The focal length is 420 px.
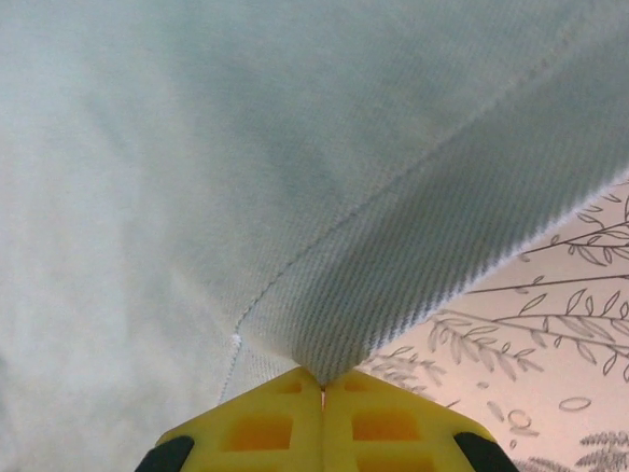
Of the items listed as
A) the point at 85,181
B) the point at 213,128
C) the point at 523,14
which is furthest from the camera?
the point at 85,181

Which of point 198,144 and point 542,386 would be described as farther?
point 198,144

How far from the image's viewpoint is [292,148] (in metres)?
0.13

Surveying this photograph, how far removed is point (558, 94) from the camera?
0.311 ft

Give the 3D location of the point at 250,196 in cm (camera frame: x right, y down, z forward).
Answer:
(-2.1, -1.3, 13.8)

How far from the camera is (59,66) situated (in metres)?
0.17

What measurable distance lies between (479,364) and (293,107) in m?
0.10

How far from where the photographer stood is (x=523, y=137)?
9.8 centimetres

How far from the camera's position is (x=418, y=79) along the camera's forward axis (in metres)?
0.11

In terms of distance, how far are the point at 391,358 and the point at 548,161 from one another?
79mm

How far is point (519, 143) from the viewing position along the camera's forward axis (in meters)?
0.10

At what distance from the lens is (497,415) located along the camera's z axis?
129 millimetres

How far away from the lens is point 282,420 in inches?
2.82

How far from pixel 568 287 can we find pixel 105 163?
172 millimetres

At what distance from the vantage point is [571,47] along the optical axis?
0.303ft

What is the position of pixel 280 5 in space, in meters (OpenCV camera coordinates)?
(-0.010, -0.067, 0.120)

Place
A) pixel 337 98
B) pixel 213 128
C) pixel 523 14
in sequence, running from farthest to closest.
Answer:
pixel 213 128
pixel 337 98
pixel 523 14

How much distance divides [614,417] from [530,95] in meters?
0.09

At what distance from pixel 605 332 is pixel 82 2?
0.661 ft

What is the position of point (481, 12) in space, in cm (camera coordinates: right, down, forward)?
(4.0, -5.4, 9.9)

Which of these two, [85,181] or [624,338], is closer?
[624,338]
